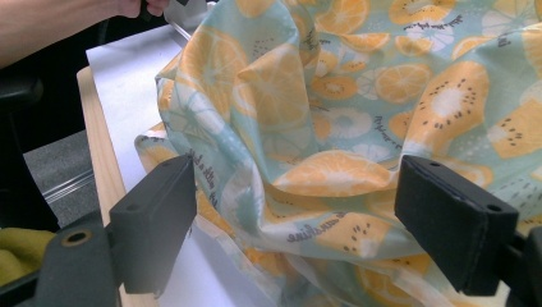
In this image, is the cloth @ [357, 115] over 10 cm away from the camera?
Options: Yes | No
Yes
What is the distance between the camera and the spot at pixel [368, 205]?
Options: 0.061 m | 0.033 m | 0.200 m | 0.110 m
0.110 m
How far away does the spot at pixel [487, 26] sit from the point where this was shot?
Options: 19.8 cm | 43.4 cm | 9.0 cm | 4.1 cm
19.8 cm
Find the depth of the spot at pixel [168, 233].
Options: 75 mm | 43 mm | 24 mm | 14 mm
75 mm
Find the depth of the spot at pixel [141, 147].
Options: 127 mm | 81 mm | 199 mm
199 mm
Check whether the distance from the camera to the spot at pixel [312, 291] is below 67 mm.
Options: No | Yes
No
